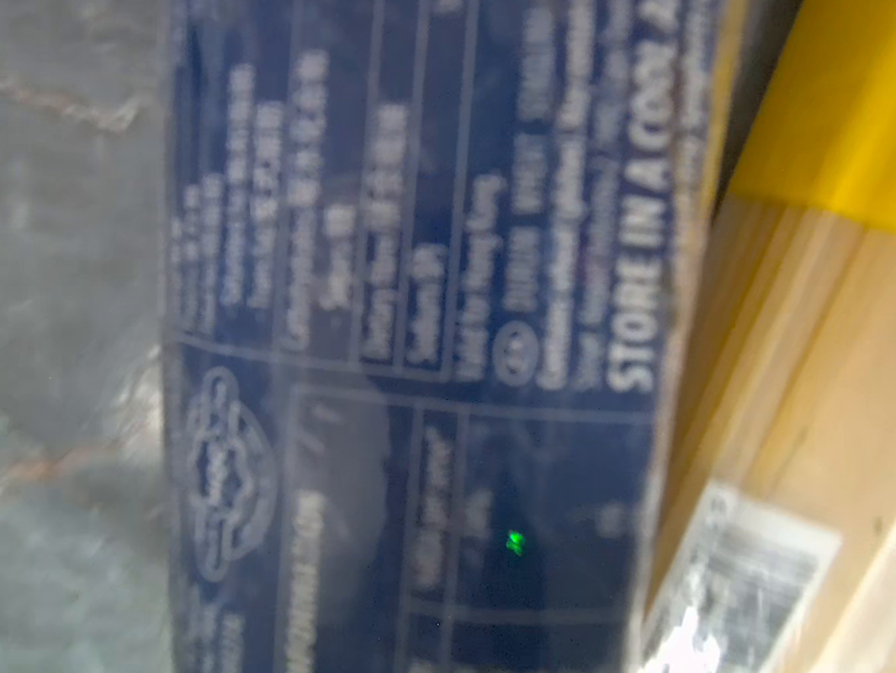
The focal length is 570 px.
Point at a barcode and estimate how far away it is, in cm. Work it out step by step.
Pixel: (752, 556)
Edge pixels: (666, 577), (788, 634)
Apparent span = √((788 - 666)² + (634 - 577)²) = 135 px
True span ≈ 2.4 cm
Distance = focal length · true span / apparent span = 570 · 2.4 / 135 = 10.1 cm
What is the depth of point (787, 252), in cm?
9.5
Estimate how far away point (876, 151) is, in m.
0.09
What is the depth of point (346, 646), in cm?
5.1
